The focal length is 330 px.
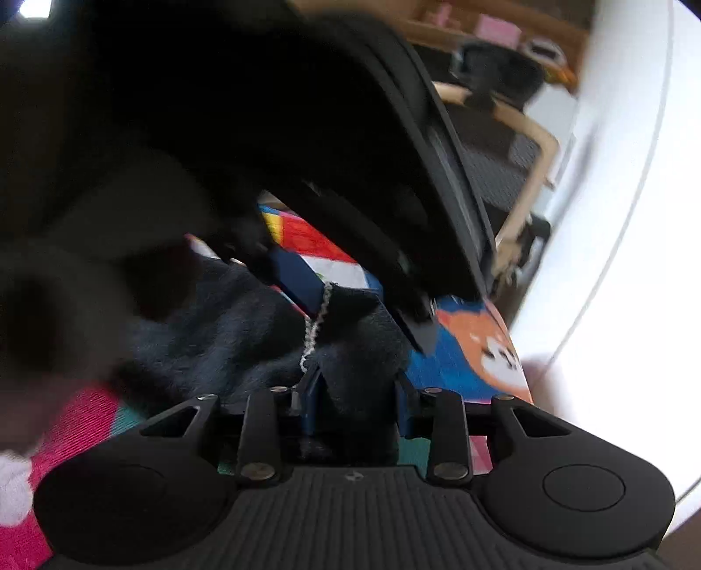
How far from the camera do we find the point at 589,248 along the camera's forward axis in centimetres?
48.4

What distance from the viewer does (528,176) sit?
74.1 centimetres

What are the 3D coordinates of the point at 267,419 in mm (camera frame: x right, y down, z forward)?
(-22, 30, 76)

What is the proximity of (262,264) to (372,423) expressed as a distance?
0.081 metres

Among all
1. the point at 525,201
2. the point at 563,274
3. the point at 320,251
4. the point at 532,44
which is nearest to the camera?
the point at 320,251

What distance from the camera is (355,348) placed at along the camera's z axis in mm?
126

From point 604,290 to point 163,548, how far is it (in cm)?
52.0

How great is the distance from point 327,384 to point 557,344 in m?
0.497

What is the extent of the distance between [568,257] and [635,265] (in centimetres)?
31.7

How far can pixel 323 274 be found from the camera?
0.331 m

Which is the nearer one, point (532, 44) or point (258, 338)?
point (258, 338)

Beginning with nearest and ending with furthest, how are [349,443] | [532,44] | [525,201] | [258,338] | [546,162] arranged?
1. [349,443]
2. [258,338]
3. [546,162]
4. [525,201]
5. [532,44]

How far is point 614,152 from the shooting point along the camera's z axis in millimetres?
453

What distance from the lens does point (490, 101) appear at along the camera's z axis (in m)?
0.642

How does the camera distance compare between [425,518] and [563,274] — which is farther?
[563,274]

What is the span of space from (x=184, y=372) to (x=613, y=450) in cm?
18.8

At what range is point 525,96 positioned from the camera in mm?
638

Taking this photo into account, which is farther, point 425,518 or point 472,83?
point 472,83

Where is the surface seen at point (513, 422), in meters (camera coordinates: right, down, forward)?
(0.041, 0.032, 0.072)

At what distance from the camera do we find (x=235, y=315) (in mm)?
203

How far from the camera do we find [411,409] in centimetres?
9.3

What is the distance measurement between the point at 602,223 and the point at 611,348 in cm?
28.0

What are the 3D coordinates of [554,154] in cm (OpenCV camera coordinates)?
(50.4, -36.3, 65.8)
